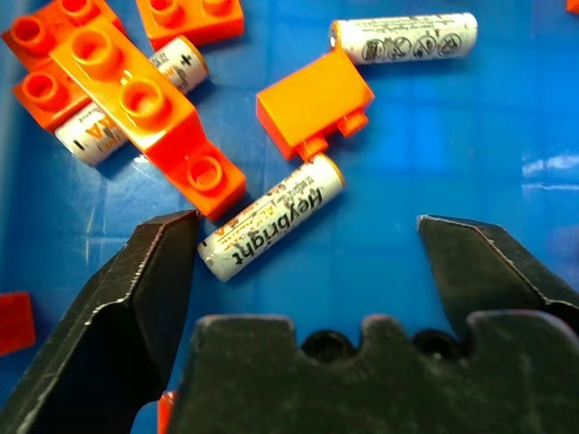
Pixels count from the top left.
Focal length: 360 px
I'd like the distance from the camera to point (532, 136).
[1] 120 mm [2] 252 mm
[1]
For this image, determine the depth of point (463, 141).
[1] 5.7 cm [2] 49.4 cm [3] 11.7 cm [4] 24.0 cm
[3]
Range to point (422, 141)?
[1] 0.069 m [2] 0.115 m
[2]
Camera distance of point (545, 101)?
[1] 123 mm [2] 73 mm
[1]
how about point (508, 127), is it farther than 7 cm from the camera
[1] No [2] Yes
[2]
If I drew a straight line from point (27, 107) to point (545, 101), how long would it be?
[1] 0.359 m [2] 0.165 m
[2]
